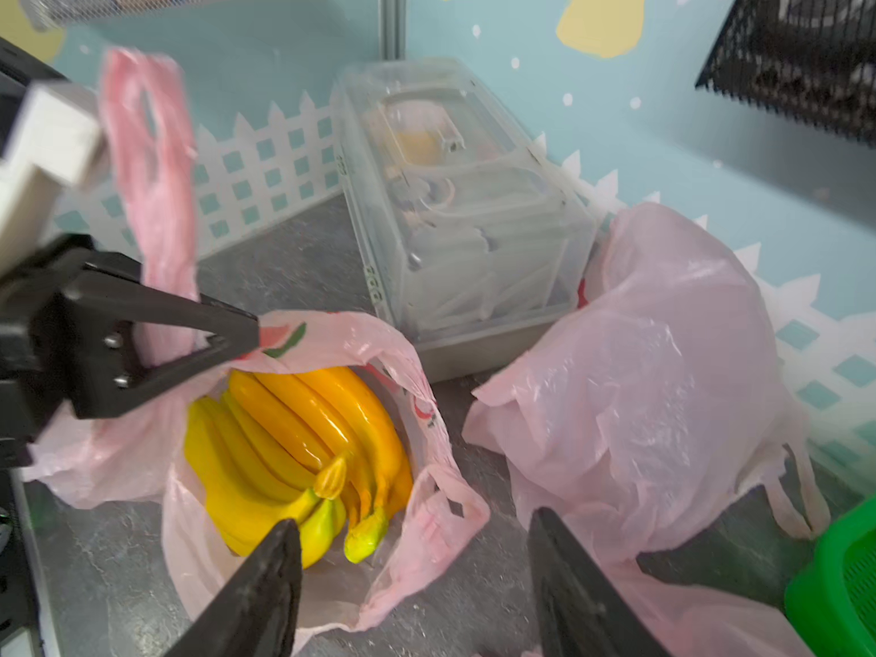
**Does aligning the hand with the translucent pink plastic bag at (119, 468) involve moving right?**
nope

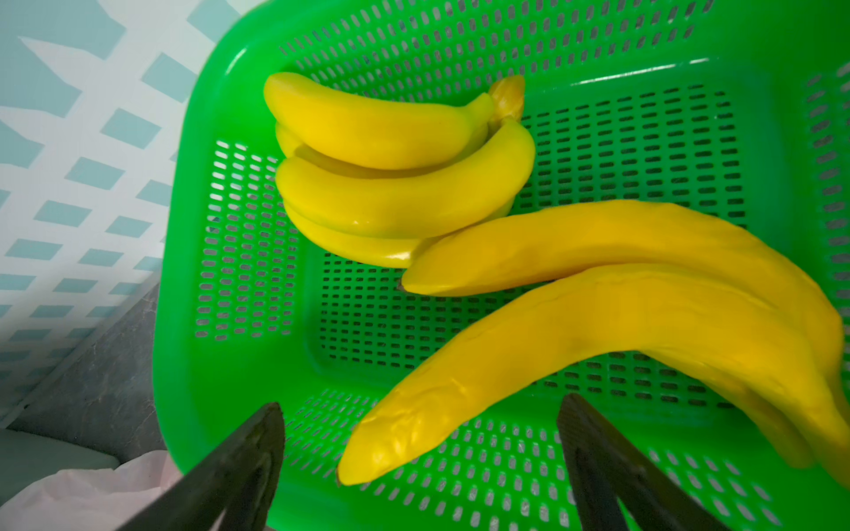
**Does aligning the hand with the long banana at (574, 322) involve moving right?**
yep

